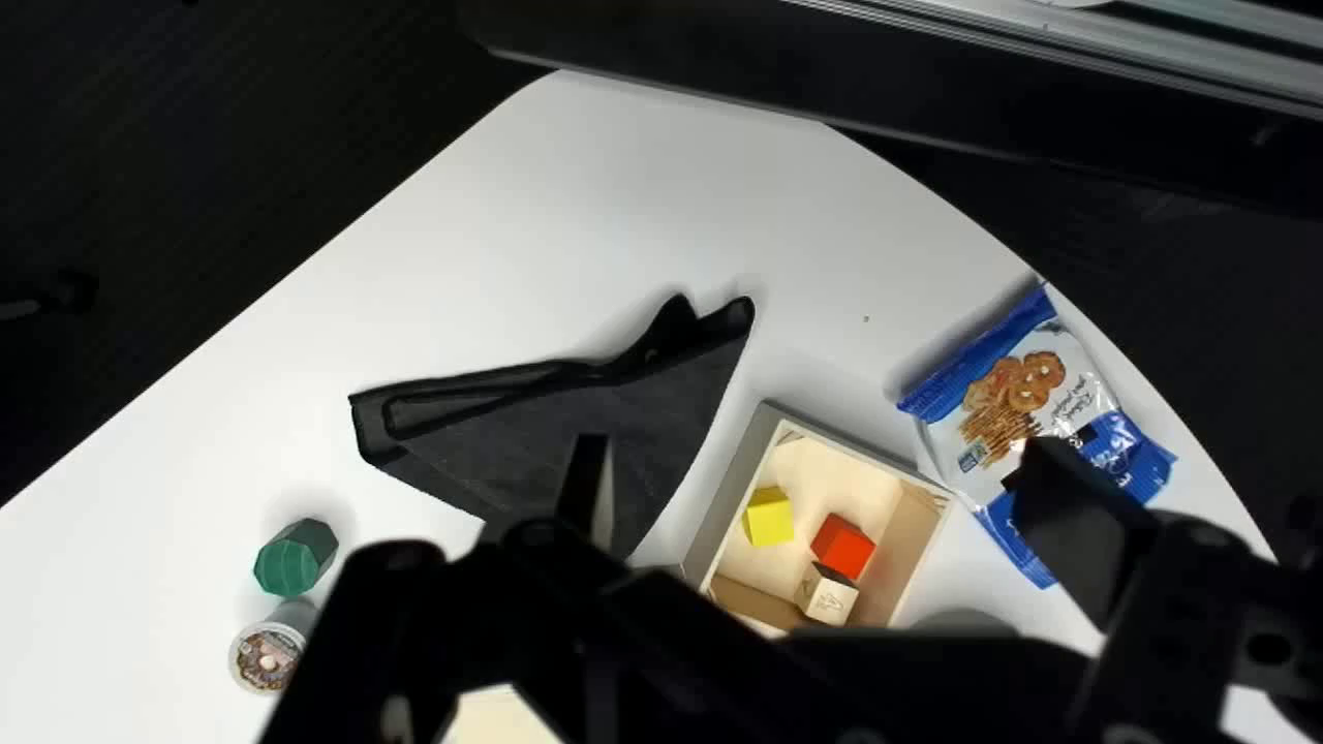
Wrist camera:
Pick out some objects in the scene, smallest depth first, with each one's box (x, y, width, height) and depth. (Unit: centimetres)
green object: [253, 519, 85, 78], 47.8 cm
black cloth: [349, 296, 406, 262], 50.7 cm
blue snack bag: [898, 285, 277, 303], 51.4 cm
yellow block: [742, 487, 52, 60], 51.5 cm
beige wooden block: [795, 562, 64, 64], 52.8 cm
red block: [811, 514, 64, 67], 53.0 cm
wooden box: [680, 401, 273, 235], 54.3 cm

